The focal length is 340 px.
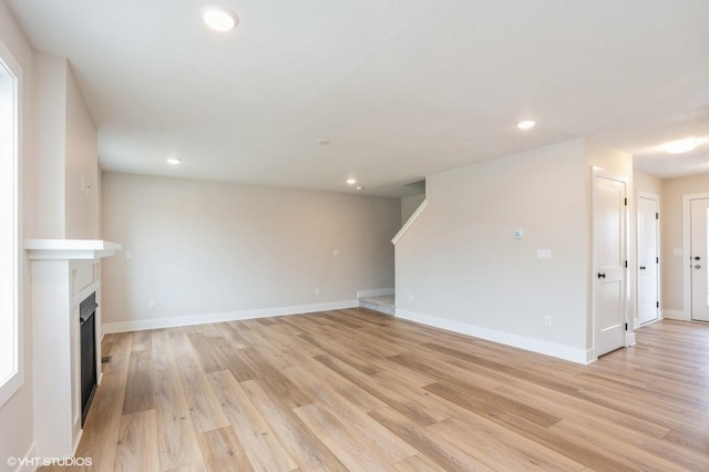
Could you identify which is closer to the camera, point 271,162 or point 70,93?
point 70,93

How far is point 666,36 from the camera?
6.30ft

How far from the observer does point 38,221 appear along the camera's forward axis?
201cm

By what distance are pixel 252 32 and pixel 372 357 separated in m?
3.46

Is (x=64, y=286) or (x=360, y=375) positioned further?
(x=360, y=375)

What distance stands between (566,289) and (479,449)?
8.12 ft

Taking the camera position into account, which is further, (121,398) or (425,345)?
(425,345)

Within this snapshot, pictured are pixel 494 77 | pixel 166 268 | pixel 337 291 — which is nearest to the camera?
pixel 494 77

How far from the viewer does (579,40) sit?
6.41ft

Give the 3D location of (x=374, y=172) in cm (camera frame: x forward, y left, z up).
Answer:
(543, -33, 102)

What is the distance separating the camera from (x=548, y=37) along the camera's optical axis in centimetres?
193

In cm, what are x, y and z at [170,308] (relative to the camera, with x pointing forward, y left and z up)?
(568, 310, -122)

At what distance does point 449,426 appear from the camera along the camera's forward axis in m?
2.46

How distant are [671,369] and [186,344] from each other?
5.75 m

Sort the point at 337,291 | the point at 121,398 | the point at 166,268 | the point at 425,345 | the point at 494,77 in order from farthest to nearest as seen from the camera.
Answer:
the point at 337,291 > the point at 166,268 > the point at 425,345 > the point at 121,398 > the point at 494,77

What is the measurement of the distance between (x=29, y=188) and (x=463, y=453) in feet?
9.99

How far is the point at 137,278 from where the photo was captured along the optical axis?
17.9 feet

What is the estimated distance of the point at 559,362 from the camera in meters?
3.76

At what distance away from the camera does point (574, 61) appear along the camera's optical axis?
85.9 inches

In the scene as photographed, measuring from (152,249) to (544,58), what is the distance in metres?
5.85

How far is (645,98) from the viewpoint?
2715 mm

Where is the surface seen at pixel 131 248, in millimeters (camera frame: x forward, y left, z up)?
(5410, 3580, -204)

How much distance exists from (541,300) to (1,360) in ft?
15.5
